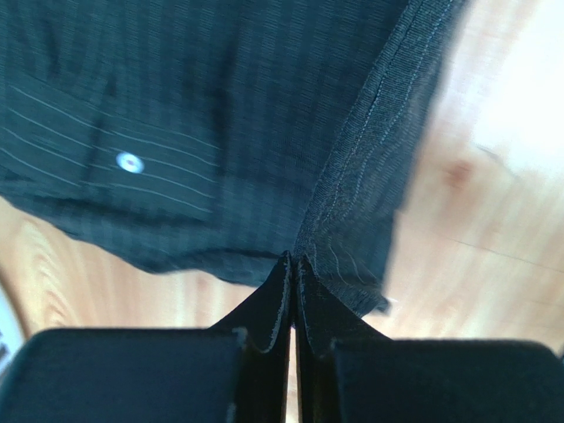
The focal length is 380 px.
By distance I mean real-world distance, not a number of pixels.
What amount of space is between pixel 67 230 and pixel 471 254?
26.2cm

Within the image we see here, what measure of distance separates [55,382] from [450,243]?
0.223m

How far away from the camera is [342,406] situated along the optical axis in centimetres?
3.0

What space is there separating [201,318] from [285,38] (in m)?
0.207

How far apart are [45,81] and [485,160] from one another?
0.235 m

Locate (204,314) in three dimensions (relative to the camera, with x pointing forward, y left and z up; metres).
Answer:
(0.288, 0.058, -0.077)

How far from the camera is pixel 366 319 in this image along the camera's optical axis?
0.262 metres

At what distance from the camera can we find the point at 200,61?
19.2 centimetres

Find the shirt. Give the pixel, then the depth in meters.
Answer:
(180, 106), 0.205 meters

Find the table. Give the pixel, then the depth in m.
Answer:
(533, 88), 0.171 m

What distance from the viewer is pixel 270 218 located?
23.3 cm

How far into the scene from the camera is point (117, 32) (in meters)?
0.189

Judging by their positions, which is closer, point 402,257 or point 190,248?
point 402,257

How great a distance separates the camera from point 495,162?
19.2 centimetres

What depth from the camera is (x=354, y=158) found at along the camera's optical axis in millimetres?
202

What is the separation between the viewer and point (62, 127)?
0.216 metres

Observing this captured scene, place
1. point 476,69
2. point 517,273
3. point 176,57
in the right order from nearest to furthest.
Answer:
point 476,69 → point 176,57 → point 517,273

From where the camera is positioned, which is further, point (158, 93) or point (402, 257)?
point (402, 257)

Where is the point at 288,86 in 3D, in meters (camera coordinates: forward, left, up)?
(0.190, -0.004, 0.062)
